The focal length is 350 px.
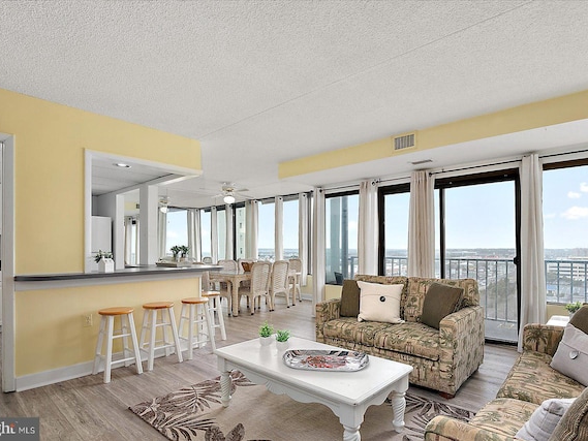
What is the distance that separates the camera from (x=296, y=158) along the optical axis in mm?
5586

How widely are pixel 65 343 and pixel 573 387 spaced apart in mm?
4052

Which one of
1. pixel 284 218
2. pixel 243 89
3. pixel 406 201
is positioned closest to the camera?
pixel 243 89

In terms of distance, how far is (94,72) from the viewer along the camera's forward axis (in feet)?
9.22

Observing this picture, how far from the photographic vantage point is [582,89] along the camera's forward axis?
9.91 feet

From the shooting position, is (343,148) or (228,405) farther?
(343,148)

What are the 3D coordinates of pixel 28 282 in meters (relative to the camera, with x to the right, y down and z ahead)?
(-2.33, 0.54, 3.11)

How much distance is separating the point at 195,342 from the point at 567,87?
4623 millimetres

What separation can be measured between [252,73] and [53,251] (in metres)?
2.50

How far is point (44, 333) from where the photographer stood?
10.8 ft

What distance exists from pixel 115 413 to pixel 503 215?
4769 mm

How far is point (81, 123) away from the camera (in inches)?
141

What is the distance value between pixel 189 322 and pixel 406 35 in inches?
140

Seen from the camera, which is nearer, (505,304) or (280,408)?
(280,408)

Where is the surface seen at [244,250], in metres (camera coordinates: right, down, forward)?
(-1.42, 0.86, 10.07)

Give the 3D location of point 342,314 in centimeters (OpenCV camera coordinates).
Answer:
(55, 107, 398)

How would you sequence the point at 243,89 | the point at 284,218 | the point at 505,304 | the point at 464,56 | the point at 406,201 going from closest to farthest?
the point at 464,56 → the point at 243,89 → the point at 505,304 → the point at 406,201 → the point at 284,218

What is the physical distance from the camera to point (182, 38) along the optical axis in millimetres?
2313

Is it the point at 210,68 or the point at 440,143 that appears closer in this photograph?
the point at 210,68

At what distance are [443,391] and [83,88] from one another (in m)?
4.03

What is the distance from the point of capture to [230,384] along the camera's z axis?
293 centimetres

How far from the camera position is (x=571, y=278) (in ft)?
13.5

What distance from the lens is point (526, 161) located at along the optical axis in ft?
13.8
